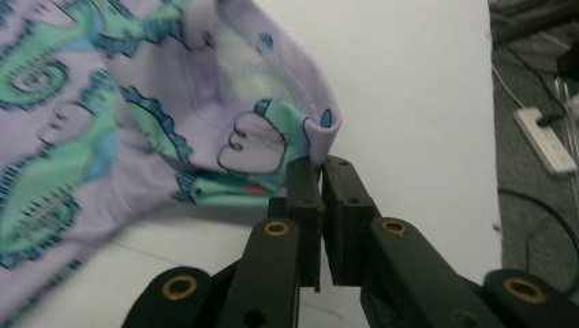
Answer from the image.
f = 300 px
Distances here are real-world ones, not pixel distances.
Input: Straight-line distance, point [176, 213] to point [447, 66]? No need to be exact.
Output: 17 centimetres
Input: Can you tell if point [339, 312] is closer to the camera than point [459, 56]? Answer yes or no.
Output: Yes
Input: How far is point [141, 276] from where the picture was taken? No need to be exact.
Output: 12 centimetres
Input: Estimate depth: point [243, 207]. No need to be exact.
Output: 11 centimetres
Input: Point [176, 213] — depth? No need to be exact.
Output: 13 centimetres
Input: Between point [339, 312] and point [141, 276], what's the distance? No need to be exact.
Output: 8 centimetres
